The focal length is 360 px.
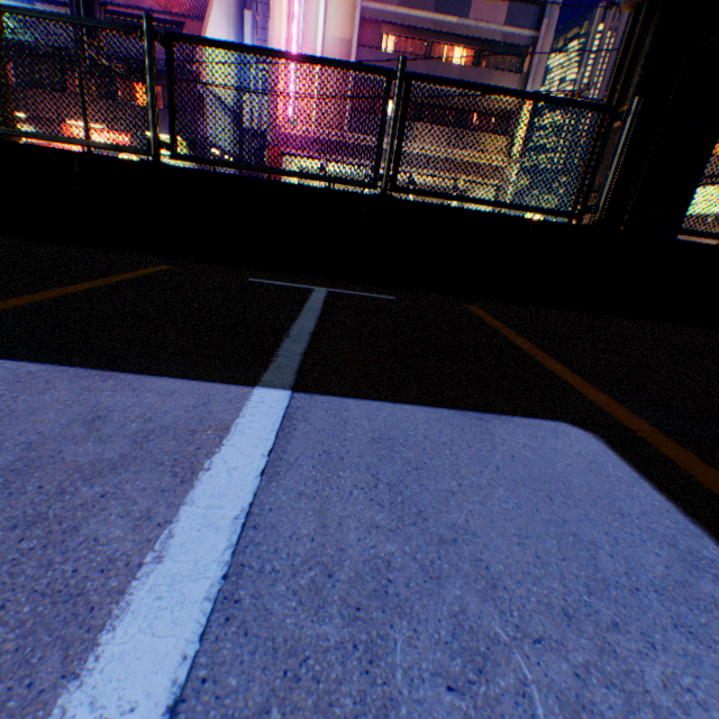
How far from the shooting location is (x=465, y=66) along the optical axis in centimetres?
2073

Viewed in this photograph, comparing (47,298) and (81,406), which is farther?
(47,298)

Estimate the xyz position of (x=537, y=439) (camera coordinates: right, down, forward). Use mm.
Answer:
(633, 286, 1278)

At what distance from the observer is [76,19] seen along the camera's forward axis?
142 inches

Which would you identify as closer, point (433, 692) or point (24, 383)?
point (433, 692)

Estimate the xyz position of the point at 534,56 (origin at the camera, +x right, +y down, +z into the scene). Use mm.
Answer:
(9962, -17265, 20500)

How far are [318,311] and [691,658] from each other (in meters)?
2.33

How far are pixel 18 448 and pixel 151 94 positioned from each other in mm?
4235

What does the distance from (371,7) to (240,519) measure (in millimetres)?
27339

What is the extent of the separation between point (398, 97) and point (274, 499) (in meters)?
4.22

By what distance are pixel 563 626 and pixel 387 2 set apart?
90.6ft

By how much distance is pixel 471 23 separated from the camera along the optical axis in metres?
20.0

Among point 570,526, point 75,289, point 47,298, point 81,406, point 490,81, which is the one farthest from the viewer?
point 490,81

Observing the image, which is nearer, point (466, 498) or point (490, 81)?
point (466, 498)

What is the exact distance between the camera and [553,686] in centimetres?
56

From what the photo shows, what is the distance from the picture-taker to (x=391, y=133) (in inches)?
151

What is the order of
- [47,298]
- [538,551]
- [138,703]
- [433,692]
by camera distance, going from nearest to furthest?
[138,703]
[433,692]
[538,551]
[47,298]

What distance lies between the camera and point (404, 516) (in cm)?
85

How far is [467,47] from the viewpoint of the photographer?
21.5 m

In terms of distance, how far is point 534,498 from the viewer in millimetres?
978

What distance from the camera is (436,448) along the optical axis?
44.9 inches

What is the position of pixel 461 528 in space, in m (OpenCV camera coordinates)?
(0.24, 0.40, 0.84)

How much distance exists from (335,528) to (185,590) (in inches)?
11.8
